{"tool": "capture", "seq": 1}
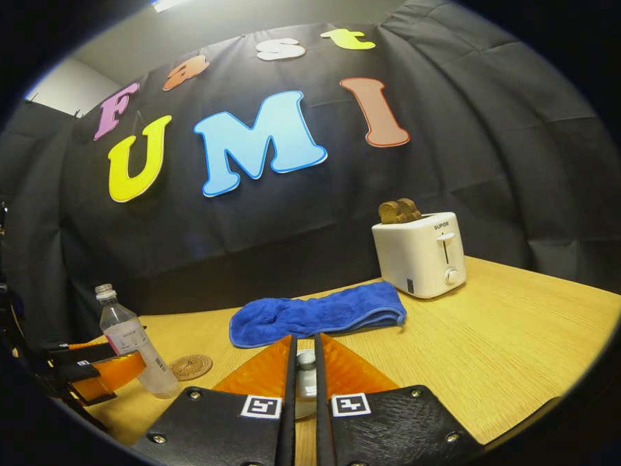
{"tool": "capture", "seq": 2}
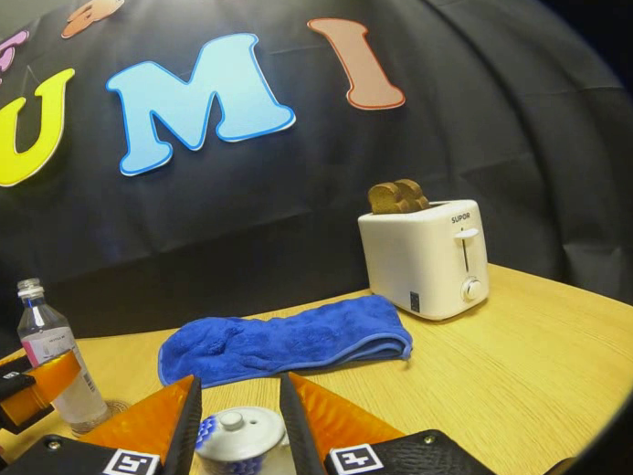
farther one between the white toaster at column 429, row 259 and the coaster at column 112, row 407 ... the white toaster
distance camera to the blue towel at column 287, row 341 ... 33.1 cm
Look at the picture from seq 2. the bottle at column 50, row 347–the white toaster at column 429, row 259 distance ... 41.9 cm
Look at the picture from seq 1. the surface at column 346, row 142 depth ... 59.9 cm
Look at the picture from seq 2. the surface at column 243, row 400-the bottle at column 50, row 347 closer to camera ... the bottle at column 50, row 347
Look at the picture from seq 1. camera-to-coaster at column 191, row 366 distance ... 24.2 cm
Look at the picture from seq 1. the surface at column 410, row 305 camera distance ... 34.6 cm
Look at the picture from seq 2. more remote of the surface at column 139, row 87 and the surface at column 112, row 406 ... the surface at column 139, row 87
